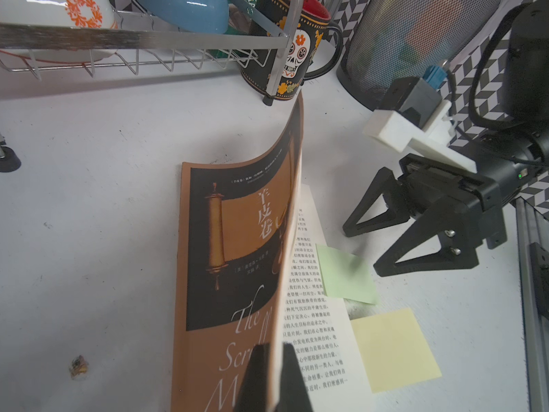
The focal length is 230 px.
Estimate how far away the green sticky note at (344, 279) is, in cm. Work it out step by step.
Real size ≈ 5.0 cm
Opposite edges: (341, 298), (350, 253)
Size in the image = √((350 − 341)² + (298 − 253)²) = 46 px
Distance = focal length × real size ÷ size in the image = 230 × 5.0 ÷ 46 = 25.0 cm
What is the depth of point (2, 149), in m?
0.168
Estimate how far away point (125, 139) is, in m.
0.231
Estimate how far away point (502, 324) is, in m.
0.293
